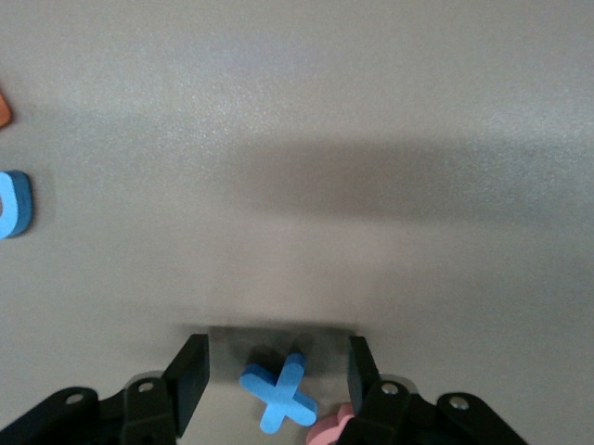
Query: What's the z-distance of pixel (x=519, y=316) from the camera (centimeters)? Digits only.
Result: 14.9
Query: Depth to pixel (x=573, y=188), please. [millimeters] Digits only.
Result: 137
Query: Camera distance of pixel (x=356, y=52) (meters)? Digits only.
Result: 0.132
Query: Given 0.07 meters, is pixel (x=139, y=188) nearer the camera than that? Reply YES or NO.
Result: NO
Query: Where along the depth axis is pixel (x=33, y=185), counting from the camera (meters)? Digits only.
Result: 0.150
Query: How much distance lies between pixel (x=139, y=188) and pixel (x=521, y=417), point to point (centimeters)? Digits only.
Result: 19.3
